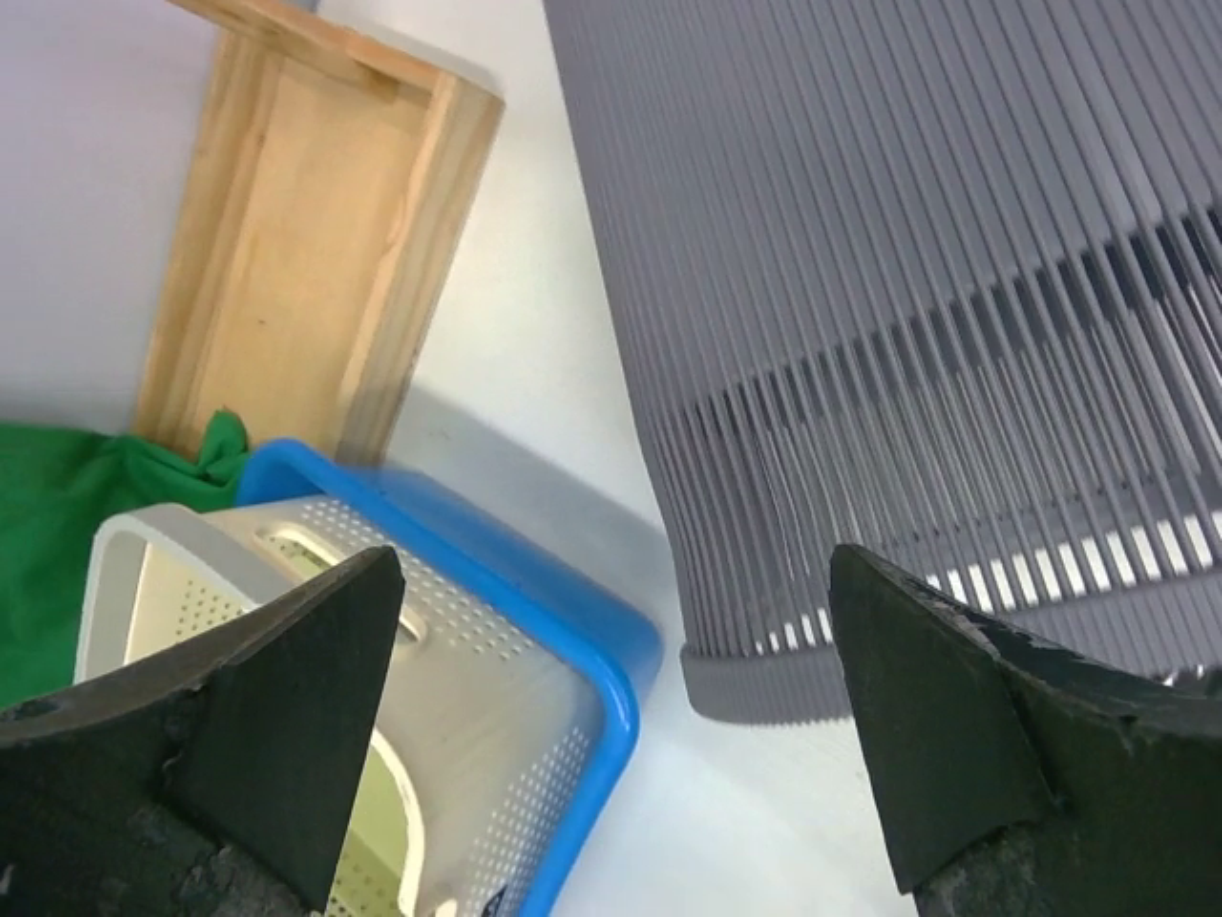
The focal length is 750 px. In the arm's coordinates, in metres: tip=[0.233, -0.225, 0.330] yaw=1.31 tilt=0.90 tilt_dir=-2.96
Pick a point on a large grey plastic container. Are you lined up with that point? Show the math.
Large grey plastic container: pixel (909, 237)
Spot straight below the gripper: (766, 489)
Error right in the picture ≈ 0.043 m
Error up in the picture ≈ 0.075 m
Picture right, in the arm's axes = (cos(yaw), sin(yaw)) = (cos(1.31), sin(1.31)) = (0.258, 0.966)
Picture up, in the arm's axes = (-sin(yaw), cos(yaw)) = (-0.966, 0.258)
Move = error right × picture right + error up × picture up = 0.043 × (0.258, 0.966) + 0.075 × (-0.966, 0.258) = (-0.061, 0.061) m
Goal = tip + move = (0.233, -0.225) + (-0.061, 0.061) = (0.172, -0.164) m
Distance to move = √((-0.061)² + 0.061²) = 0.086 m
Lined up (within 0.02 m)? 0.086 ≥ 0.02, so no
